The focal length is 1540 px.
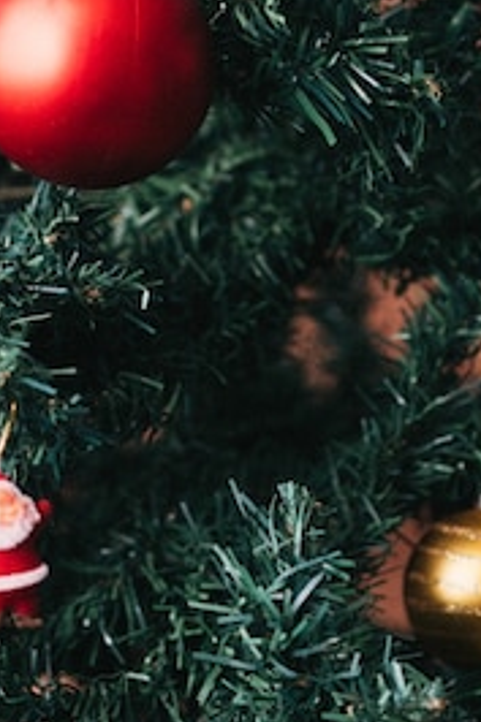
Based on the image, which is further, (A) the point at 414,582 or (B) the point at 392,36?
(A) the point at 414,582

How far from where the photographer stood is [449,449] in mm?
644

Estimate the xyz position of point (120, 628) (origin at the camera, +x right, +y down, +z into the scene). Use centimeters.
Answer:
(-5, 10, 63)

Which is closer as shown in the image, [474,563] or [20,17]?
[20,17]

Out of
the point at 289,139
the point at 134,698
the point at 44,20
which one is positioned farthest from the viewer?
the point at 289,139

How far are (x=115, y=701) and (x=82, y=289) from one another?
158mm

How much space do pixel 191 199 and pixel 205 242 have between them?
0.12ft

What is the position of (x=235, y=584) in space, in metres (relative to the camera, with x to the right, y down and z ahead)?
(0.00, 0.08, 0.58)

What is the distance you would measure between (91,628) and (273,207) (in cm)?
22

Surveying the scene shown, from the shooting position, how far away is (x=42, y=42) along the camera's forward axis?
490mm

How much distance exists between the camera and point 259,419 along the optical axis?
81 centimetres

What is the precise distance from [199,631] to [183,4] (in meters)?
0.23

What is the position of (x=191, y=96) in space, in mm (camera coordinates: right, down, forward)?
(-16, -88, 507)

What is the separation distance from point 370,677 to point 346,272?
0.86ft

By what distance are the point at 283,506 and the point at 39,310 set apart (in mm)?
116

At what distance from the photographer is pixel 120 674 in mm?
601

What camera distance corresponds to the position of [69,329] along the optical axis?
0.57 meters

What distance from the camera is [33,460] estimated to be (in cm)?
52

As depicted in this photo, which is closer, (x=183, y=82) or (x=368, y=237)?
(x=183, y=82)

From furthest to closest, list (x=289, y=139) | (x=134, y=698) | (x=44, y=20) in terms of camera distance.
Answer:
(x=289, y=139)
(x=134, y=698)
(x=44, y=20)

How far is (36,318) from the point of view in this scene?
530 millimetres

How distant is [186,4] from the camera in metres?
0.51

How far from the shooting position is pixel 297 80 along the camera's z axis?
1.76 feet
